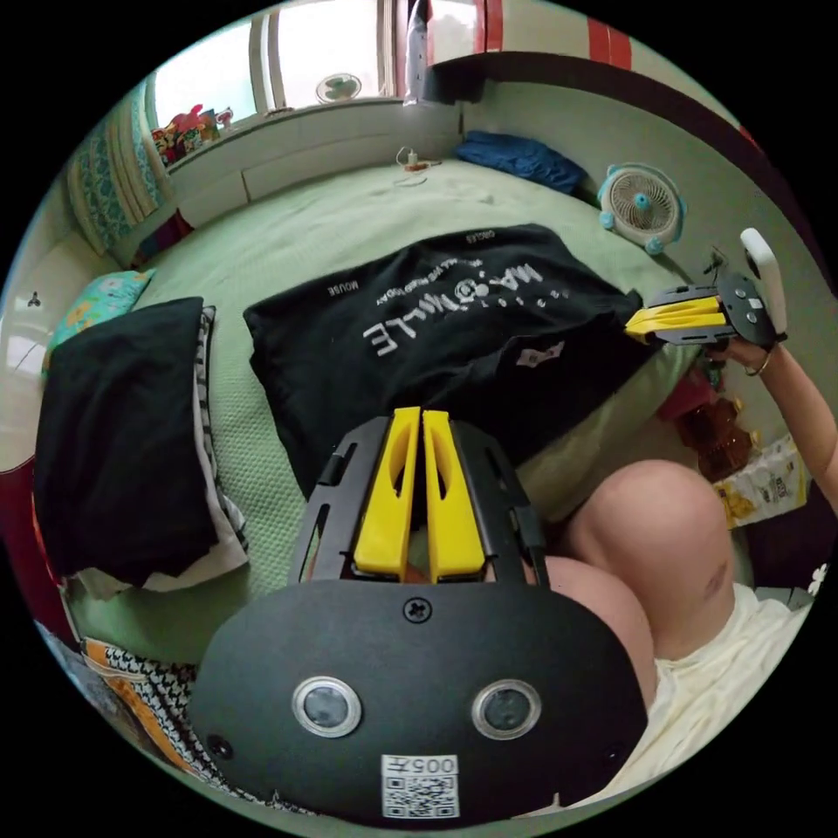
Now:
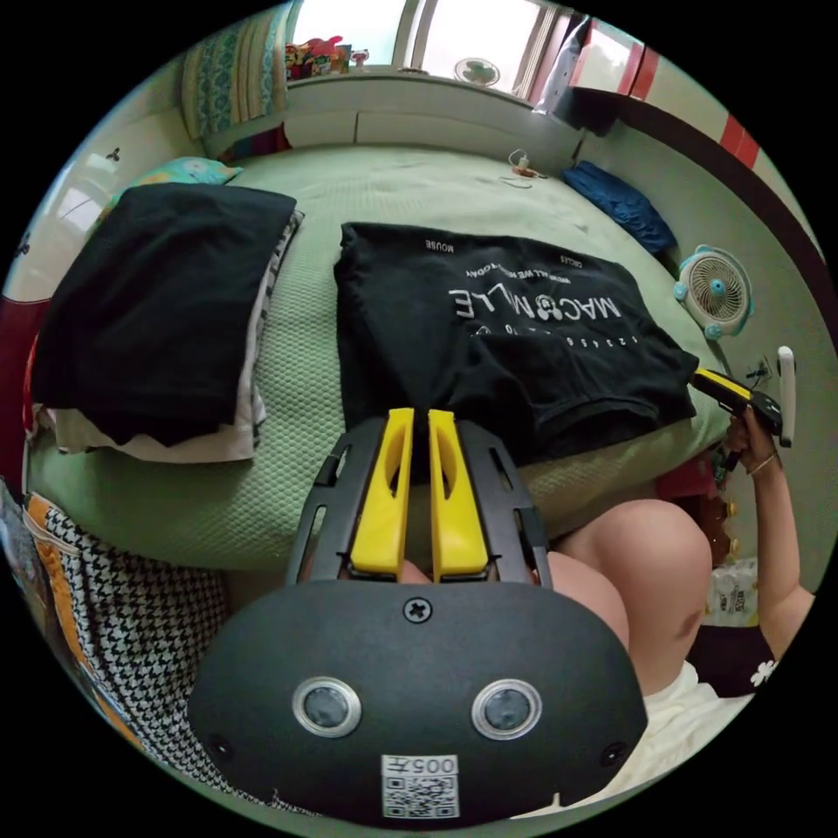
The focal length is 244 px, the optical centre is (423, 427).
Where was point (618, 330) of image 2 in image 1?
[547, 289]
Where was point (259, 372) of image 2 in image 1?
[224, 481]
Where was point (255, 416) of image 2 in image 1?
[235, 524]
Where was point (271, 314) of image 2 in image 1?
[215, 424]
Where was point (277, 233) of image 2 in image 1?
[192, 343]
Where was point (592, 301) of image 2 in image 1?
[509, 272]
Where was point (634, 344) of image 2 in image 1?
[567, 300]
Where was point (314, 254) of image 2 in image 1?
[233, 347]
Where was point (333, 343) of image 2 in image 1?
[275, 432]
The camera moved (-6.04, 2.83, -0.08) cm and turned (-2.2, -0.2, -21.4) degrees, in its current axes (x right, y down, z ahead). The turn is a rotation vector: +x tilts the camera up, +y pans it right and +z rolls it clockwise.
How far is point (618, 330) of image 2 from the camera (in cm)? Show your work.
Match in image 1: (547, 289)
Lens distortion: too large to triangulate
Depth by eye ≈ 31.5 cm
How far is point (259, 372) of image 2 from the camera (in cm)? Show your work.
Match in image 1: (224, 481)
Lens distortion: too large to triangulate
Depth by eye ≈ 23.8 cm
